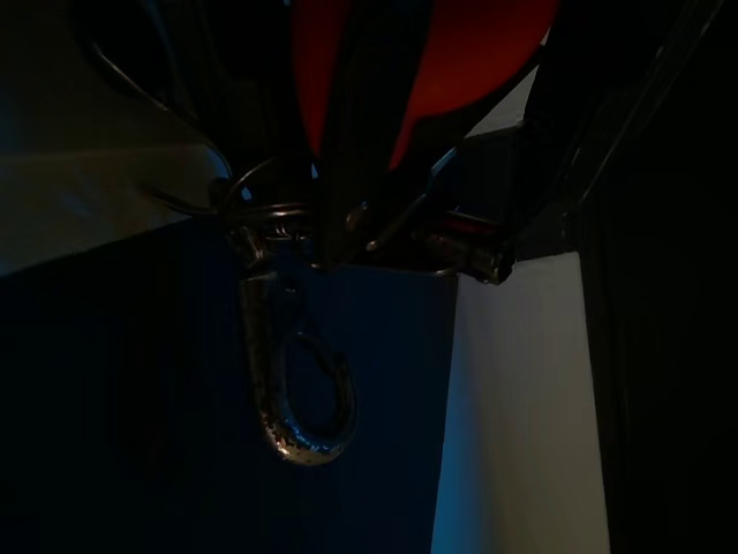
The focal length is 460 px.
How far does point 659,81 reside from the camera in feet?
0.208

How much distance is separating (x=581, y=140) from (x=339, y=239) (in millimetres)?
45

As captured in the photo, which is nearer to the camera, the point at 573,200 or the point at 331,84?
the point at 331,84

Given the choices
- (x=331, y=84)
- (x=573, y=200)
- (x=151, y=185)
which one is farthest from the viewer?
(x=151, y=185)

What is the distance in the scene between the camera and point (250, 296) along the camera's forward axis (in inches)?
3.90

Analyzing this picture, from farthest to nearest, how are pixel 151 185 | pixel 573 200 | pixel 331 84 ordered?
pixel 151 185
pixel 573 200
pixel 331 84

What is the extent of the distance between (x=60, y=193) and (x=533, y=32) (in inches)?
3.77

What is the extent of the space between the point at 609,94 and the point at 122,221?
0.103 meters

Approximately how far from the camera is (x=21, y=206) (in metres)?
0.088

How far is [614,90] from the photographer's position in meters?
0.066

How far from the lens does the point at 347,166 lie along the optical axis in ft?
0.230

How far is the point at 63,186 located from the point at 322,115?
0.216ft

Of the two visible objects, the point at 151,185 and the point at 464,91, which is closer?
the point at 464,91

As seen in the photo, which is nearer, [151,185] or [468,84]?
[468,84]

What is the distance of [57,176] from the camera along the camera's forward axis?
9.4 cm

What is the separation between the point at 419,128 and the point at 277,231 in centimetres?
3.5

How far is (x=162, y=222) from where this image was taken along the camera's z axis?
117mm

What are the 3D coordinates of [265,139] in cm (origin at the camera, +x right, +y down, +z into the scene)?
(-1.7, -2.4, 7.3)

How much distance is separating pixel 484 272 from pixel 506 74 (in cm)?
4.0

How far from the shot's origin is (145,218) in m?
0.112

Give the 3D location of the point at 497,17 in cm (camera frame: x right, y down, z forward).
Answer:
(1.8, -3.9, 6.4)

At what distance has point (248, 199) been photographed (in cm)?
8.8

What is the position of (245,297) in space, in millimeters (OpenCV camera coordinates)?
(-27, 2, 100)
